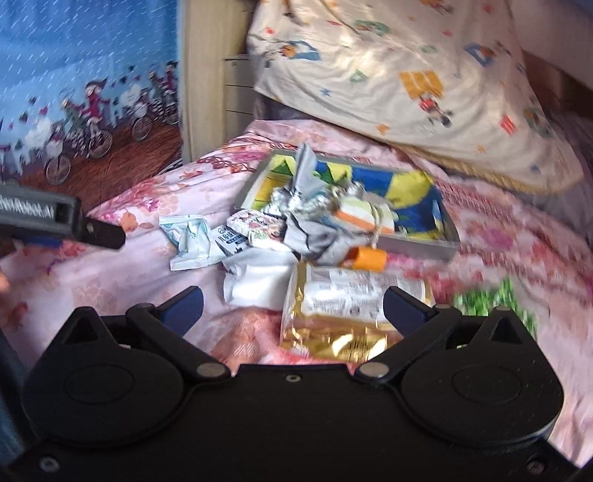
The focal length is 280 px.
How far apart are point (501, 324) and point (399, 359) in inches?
1.83

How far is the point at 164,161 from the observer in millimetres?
1114

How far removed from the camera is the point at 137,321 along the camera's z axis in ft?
0.242

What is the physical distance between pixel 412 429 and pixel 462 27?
963 millimetres

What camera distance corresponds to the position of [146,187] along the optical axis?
17.91 inches

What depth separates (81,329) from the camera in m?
0.067

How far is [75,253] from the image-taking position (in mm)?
284

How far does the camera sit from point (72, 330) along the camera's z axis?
2.48 inches

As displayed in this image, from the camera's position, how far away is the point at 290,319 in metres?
0.283

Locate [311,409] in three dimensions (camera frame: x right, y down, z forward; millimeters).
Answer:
(3, 35, 47)

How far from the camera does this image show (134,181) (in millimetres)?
975

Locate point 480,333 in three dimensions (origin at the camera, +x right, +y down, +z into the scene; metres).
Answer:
(0.057, 0.031, 0.068)

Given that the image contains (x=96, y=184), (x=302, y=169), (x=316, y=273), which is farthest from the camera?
(x=96, y=184)

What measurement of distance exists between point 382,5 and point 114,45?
3.016 feet

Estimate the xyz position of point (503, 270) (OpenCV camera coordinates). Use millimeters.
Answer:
(342, 60, 361)

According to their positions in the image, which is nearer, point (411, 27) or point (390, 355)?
point (390, 355)

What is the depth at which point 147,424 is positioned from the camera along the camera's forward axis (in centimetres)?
3.8

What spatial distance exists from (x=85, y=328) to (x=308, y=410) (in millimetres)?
77

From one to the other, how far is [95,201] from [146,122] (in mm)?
378

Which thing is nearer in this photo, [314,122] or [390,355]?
[390,355]

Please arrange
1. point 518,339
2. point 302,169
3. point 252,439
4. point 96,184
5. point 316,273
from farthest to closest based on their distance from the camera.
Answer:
1. point 96,184
2. point 302,169
3. point 316,273
4. point 518,339
5. point 252,439

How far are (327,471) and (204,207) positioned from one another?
451 millimetres

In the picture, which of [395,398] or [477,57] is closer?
[395,398]
